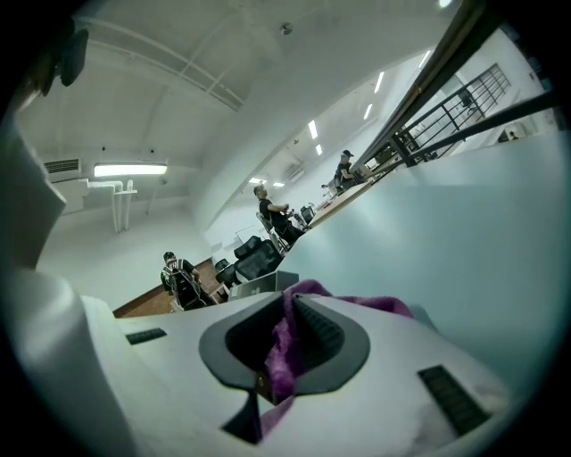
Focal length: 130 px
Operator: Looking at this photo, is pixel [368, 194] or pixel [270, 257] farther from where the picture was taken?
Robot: Pixel [270, 257]
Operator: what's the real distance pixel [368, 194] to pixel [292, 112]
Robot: 2.30 m
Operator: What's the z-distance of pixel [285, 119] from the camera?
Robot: 2.07 m
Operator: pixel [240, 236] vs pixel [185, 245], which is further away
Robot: Pixel [240, 236]
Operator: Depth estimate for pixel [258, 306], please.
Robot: 0.08 m
